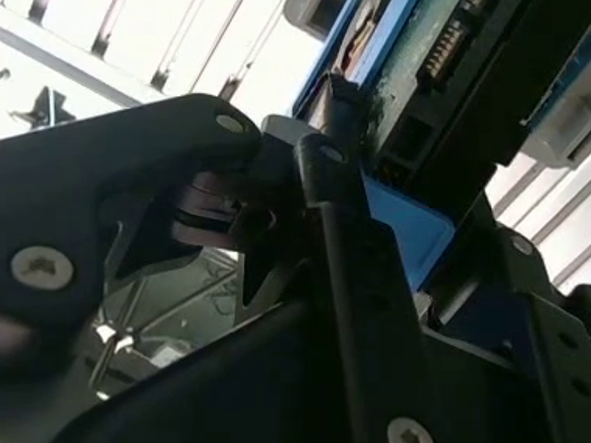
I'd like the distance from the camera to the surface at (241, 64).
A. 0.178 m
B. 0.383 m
B
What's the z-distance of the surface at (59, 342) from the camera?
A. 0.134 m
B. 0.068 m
B
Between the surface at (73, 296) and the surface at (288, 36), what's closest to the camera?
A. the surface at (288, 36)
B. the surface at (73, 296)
B
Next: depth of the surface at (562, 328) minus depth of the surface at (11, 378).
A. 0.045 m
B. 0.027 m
B
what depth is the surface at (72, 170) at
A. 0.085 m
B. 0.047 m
A
